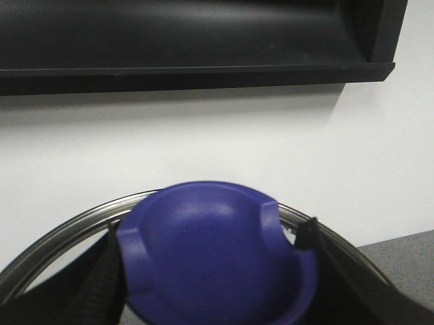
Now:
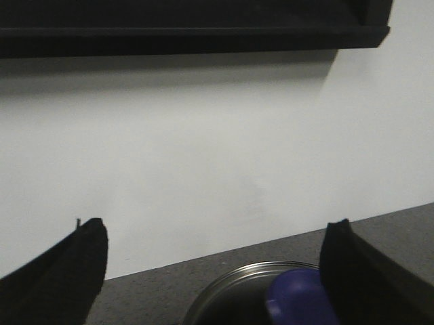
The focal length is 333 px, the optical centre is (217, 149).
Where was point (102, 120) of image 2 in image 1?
[122, 146]
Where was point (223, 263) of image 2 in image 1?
hidden
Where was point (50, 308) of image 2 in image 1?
on the gripper
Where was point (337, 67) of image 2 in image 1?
[344, 98]
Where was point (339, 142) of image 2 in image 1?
[346, 168]
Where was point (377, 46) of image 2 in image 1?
[383, 80]
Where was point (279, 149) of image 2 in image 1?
[288, 174]
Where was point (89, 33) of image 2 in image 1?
[117, 71]
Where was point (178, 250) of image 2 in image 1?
hidden
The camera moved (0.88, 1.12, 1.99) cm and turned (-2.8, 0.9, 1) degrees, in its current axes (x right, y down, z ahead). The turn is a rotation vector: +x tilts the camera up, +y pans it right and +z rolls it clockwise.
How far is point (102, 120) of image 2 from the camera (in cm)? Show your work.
In image 1: (122, 146)
Lens distortion: small
Corrected for the turn = (122, 146) rotated by (2.8, -0.9, -1) degrees = (116, 131)
Disparity in x = 116 - 102 = 14 px
Pixels from centre = 116 - 217 = -101 px
Depth = (focal length * move right - pixels from centre * move ahead) / disparity = (333 * 0.88 - (-101) * 1.99) / 14 = (293.04 - (-200.99)) / 14 = 494.03 / 14 = 35.3 cm
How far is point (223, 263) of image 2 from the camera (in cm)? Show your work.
In image 1: hidden, so can't triangulate
Estimated depth ≈ 50.3 cm
